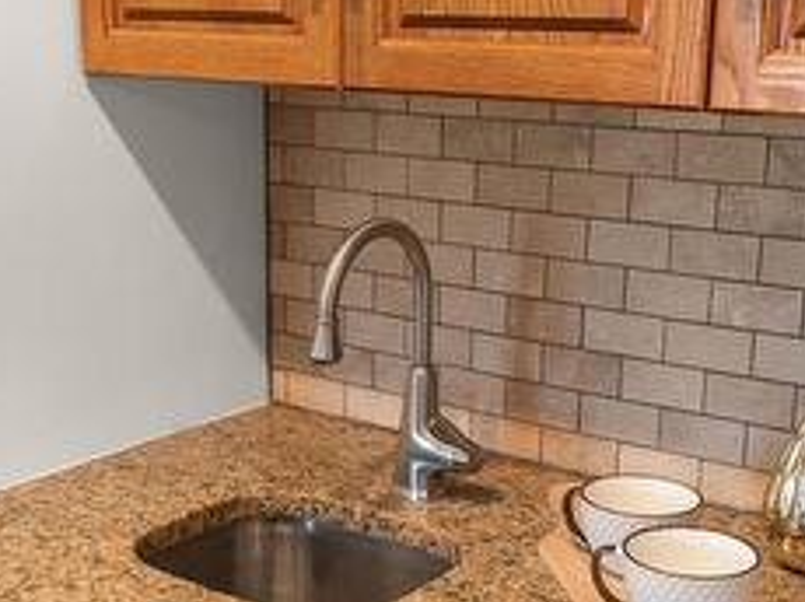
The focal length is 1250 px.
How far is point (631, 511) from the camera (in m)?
1.359
